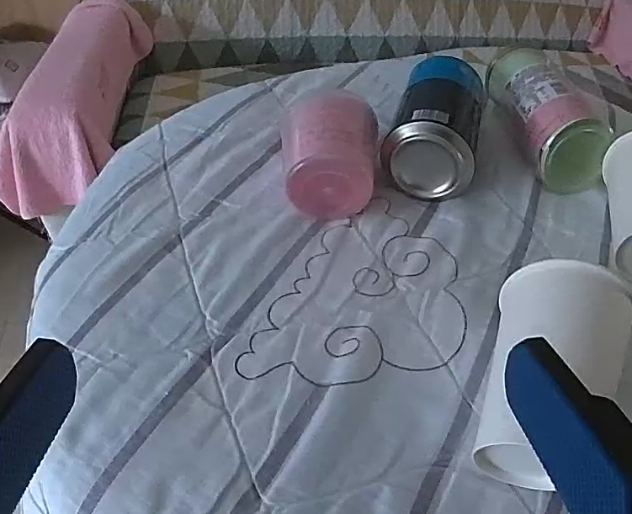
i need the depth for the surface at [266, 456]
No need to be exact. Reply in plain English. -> Close to 22cm.
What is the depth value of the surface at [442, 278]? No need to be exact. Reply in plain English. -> Close to 30cm.
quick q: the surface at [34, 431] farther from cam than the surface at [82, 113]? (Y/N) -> N
